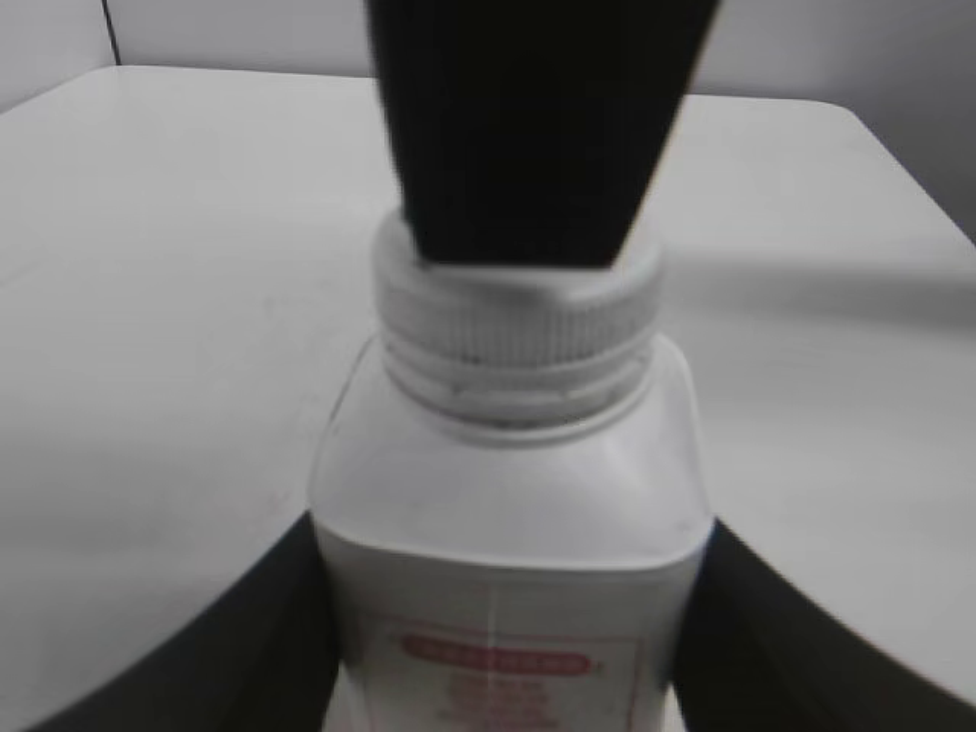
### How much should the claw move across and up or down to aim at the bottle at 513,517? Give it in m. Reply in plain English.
Move the gripper 0.001 m to the right and 0.021 m up.

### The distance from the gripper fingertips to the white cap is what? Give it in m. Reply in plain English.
It's 0.045 m.

